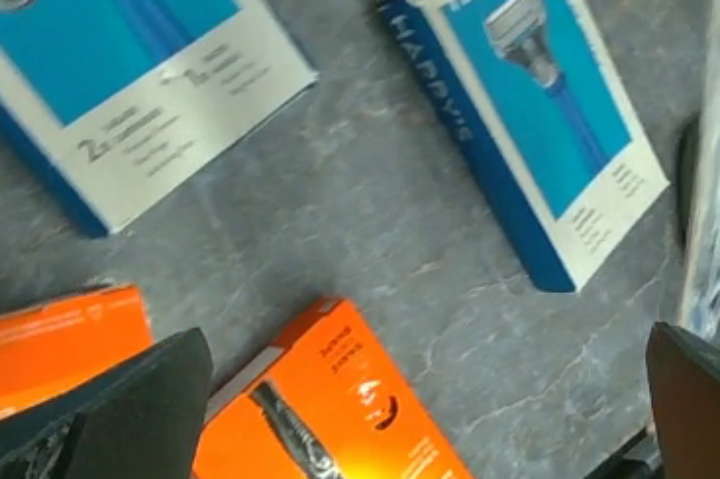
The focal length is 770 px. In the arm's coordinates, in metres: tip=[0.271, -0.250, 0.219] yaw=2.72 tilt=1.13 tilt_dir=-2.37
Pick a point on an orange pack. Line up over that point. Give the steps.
Orange pack: at (326, 464)
Spot straight below the gripper: (120, 348)
Offset right in the image: about 0.086 m
Offset up in the image: about -0.052 m
Image right, in the arm's axes = (cos(yaw), sin(yaw)) = (cos(2.72), sin(2.72)) = (-0.912, 0.409)
Image up, in the arm's axes = (-sin(yaw), cos(yaw)) = (-0.409, -0.912)
Move = offset right * image right + offset up * image up = 0.086 * (-0.912, 0.409) + (-0.052) * (-0.409, -0.912) = (-0.057, 0.083) m
New position = tip + move = (0.271, -0.250) + (-0.057, 0.083) = (0.214, -0.167) m
Distance to move = sqrt((-0.057)^2 + 0.083^2) = 0.101 m
Lined up to begin with (within 0.02 m)? 0.101 >= 0.02, so no
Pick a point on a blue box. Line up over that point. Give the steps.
Blue box: at (505, 48)
Spot straight below the gripper: (120, 348)
Offset right in the image: about 0.183 m
Offset up in the image: about 0.159 m
Image right, in the arm's axes = (cos(yaw), sin(yaw)) = (cos(2.72), sin(2.72)) = (-0.912, 0.409)
Image up, in the arm's axes = (-sin(yaw), cos(yaw)) = (-0.409, -0.912)
Move = offset right * image right + offset up * image up = 0.183 * (-0.912, 0.409) + 0.159 * (-0.409, -0.912) = (-0.232, -0.070) m
New position = tip + move = (0.271, -0.250) + (-0.232, -0.070) = (0.039, -0.320) m
Distance to move = sqrt((-0.232)^2 + (-0.070)^2) = 0.242 m
Lined up to begin with (within 0.02 m)? 0.242 >= 0.02, so no
